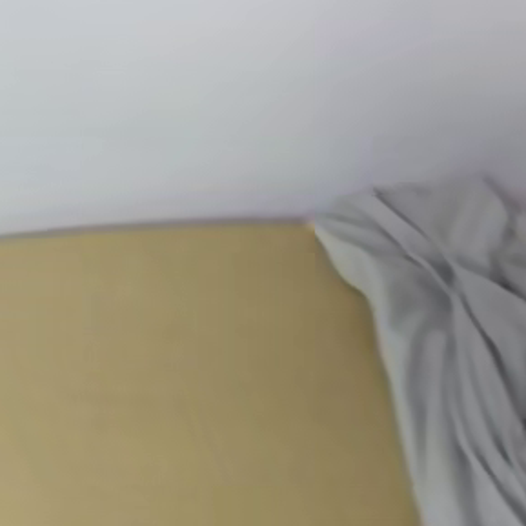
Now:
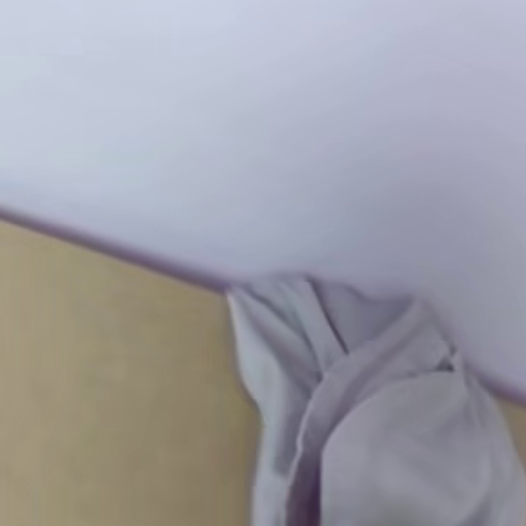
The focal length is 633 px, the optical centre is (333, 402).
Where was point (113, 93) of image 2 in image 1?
[150, 99]
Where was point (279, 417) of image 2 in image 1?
[383, 294]
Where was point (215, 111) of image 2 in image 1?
[232, 81]
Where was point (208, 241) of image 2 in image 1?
[273, 187]
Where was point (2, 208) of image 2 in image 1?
[101, 226]
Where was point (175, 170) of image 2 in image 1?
[223, 139]
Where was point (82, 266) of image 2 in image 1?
[182, 242]
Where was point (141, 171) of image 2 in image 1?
[197, 151]
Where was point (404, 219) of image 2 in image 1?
[416, 106]
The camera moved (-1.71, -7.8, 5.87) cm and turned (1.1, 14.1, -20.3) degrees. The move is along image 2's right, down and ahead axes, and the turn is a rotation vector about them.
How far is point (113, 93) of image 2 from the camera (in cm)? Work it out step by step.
Match in image 1: (150, 99)
Lens distortion: too large to triangulate
Estimated depth ≈ 27.7 cm
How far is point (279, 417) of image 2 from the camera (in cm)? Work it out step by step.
Match in image 1: (383, 294)
Lens distortion: small
Corrected for the turn = (383, 294) rotated by (-1.1, -14.1, 20.3) degrees = (262, 302)
Shift in y = 302 - 417 = -115 px
Pixels from centre = 302 - 402 = -100 px
Depth = (focal length · move down - pixels from centre · move ahead) / shift = (633 · (-7.8) - (-100) · 5.87) / (-115) = (-4937.4 - (-587)) / (-115) = -4350.4 / (-115) = 37.8 cm
